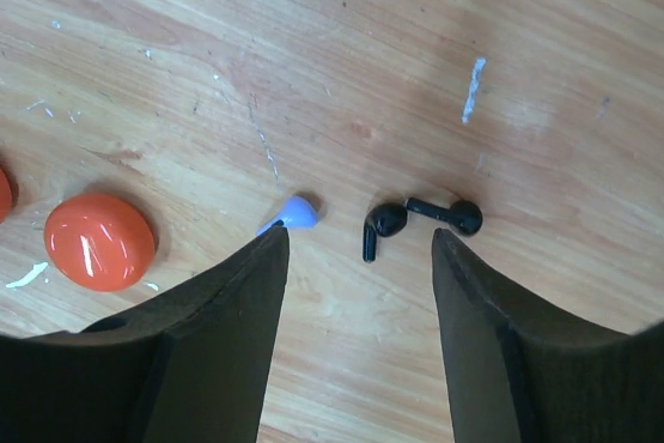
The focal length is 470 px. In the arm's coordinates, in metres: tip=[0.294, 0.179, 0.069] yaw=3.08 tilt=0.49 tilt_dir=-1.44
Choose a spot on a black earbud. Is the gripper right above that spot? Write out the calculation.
Black earbud: pixel (387, 219)
Spot straight below the gripper: (377, 176)
Gap right in the picture ~ 0.005 m
Gap up in the picture ~ -0.016 m
Picture right, in the arm's axes = (cos(yaw), sin(yaw)) = (cos(3.08), sin(3.08)) = (-0.998, 0.062)
Picture up, in the arm's axes = (-sin(yaw), cos(yaw)) = (-0.062, -0.998)
Move = gap right * picture right + gap up * picture up = 0.005 * (-0.998, 0.062) + (-0.016) * (-0.062, -0.998) = (-0.004, 0.016) m
New position = tip + move = (0.294, 0.179) + (-0.004, 0.016) = (0.290, 0.195) m
Distance to move = sqrt((-0.004)**2 + 0.016**2) = 0.016 m
Lined up (within 0.02 m)? 0.016 < 0.02, so yes
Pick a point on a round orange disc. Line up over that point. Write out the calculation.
Round orange disc: pixel (99, 240)
Spot straight below the gripper: (377, 176)
Gap right in the picture ~ -0.122 m
Gap up in the picture ~ -0.029 m
Picture right, in the arm's axes = (cos(yaw), sin(yaw)) = (cos(3.08), sin(3.08)) = (-0.998, 0.062)
Picture up, in the arm's axes = (-sin(yaw), cos(yaw)) = (-0.062, -0.998)
Move = gap right * picture right + gap up * picture up = -0.122 * (-0.998, 0.062) + (-0.029) * (-0.062, -0.998) = (0.124, 0.021) m
New position = tip + move = (0.294, 0.179) + (0.124, 0.021) = (0.418, 0.200) m
Distance to move = sqrt(0.124**2 + 0.021**2) = 0.126 m
Lined up before moving (within 0.02 m)? 0.126 >= 0.02, so no
